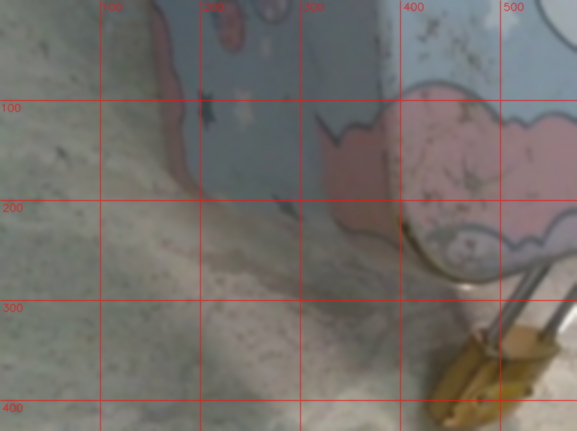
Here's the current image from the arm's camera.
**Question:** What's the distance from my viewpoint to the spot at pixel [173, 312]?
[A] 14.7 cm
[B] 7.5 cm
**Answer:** A

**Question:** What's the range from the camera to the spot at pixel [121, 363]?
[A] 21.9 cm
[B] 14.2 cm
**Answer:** B

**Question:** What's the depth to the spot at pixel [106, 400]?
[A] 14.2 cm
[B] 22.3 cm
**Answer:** A

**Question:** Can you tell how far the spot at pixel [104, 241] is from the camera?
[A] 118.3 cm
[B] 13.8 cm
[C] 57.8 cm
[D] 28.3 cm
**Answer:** B

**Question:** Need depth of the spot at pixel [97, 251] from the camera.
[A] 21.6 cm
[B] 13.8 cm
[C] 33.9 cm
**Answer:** B

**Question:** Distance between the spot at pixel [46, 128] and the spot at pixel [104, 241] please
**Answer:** 2.3 cm

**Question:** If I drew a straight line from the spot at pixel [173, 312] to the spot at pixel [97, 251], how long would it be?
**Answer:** 2.0 cm

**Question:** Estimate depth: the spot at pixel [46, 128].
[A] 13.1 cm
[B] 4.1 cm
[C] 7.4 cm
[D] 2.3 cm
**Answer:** A

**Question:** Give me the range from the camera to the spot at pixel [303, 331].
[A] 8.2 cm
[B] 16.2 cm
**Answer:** B

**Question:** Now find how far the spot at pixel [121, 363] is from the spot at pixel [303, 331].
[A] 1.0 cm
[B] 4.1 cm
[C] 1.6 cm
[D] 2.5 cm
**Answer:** B

